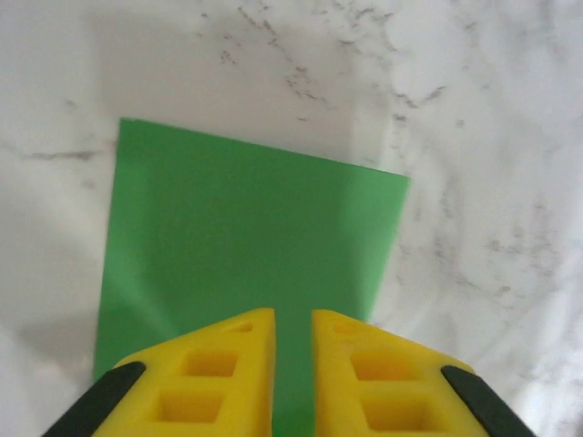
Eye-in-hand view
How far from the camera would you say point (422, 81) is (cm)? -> 13.1 centimeters
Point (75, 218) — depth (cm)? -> 7.9 centimeters
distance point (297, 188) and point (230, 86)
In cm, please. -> 3.6 centimeters
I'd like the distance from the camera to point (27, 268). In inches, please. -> 3.0 inches
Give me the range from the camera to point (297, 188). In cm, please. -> 11.2 centimeters
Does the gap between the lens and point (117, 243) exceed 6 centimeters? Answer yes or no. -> yes
